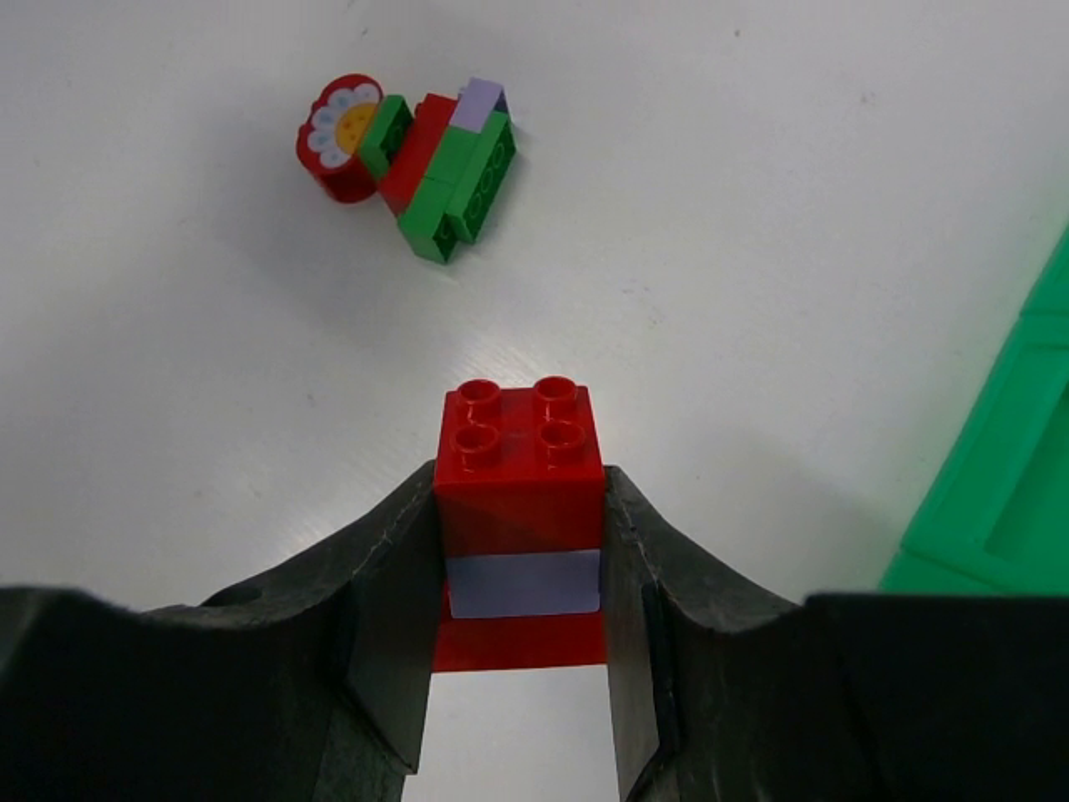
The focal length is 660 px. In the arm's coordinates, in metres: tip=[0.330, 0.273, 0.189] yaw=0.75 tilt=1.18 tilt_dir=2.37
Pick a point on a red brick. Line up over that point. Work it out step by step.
Red brick: pixel (518, 460)
Going straight down, the gripper lands at: (524, 479)
Offset right in the image ≈ 0.002 m
Offset up in the image ≈ 0.001 m
Image right, in the arm's axes = (cos(yaw), sin(yaw)) = (cos(0.75), sin(0.75)) = (0.732, 0.682)
Image up, in the arm's axes = (-sin(yaw), cos(yaw)) = (-0.682, 0.732)
Move = offset right × image right + offset up × image up = 0.002 × (0.732, 0.682) + 0.001 × (-0.682, 0.732) = (0.001, 0.002) m
New position = tip + move = (0.330, 0.273) + (0.001, 0.002) = (0.331, 0.275) m
Distance to move = √(0.001² + 0.002²) = 0.002 m
Already lined up (within 0.02 m)? 0.002 < 0.02, so yes
